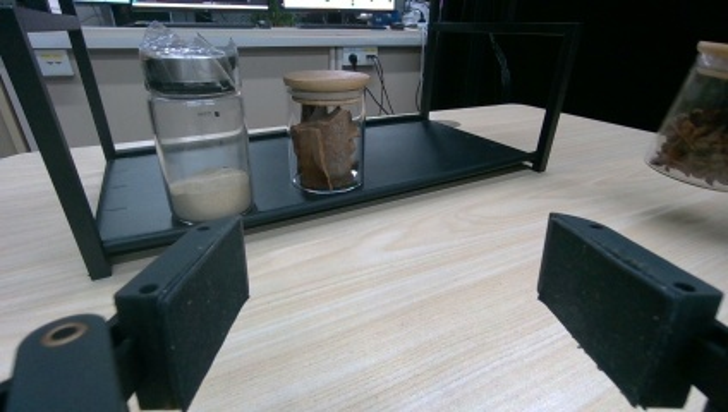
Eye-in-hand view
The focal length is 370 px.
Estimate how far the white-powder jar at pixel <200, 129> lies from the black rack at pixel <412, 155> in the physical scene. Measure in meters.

~0.229 m

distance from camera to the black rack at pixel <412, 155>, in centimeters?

I'd estimate 39.6 cm.

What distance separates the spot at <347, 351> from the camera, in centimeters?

I'd estimate 17.0 cm.

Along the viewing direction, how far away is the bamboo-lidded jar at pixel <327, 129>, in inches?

About 11.0 in from the camera.

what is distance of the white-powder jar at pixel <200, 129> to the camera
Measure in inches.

The camera is 8.8 in from the white-powder jar at pixel <200, 129>.

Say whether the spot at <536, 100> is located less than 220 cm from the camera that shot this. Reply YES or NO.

YES

